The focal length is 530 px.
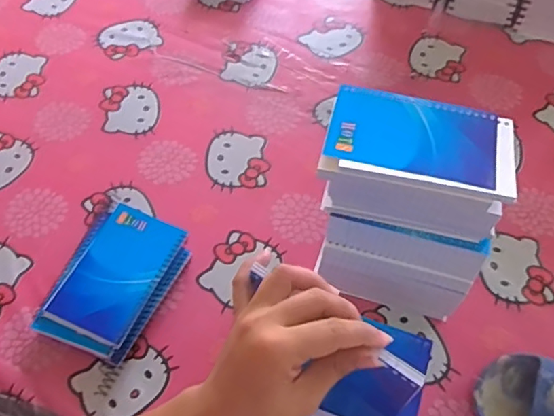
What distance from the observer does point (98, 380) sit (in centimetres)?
47.3

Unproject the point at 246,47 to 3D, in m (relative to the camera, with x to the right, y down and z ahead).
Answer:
(-0.041, -0.219, 0.724)

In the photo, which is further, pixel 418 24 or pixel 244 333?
pixel 418 24

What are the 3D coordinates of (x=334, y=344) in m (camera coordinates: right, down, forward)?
(0.034, 0.081, 0.315)

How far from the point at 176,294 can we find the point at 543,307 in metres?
0.364

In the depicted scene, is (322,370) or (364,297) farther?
(364,297)

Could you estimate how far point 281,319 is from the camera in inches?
12.57

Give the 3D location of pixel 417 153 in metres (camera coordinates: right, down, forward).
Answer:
(0.108, -0.042, 0.411)

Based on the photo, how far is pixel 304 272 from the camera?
1.139 ft

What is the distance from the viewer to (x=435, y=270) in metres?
0.461

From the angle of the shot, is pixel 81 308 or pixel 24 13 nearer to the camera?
pixel 81 308

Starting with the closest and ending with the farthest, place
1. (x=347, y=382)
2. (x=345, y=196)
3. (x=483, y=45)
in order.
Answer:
(x=347, y=382) → (x=345, y=196) → (x=483, y=45)

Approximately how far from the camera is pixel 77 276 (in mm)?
511

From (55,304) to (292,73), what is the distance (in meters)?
0.407

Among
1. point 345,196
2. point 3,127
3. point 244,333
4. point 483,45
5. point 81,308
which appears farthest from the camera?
point 483,45

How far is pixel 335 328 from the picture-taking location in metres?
0.315

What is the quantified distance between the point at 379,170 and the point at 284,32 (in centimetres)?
40.5

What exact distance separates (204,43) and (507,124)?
44.2 cm

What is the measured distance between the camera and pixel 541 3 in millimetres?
707

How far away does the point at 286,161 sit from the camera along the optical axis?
62.0 cm

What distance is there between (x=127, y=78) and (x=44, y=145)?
0.138 metres

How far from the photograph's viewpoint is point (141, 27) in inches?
29.11

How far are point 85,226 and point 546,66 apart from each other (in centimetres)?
62.2
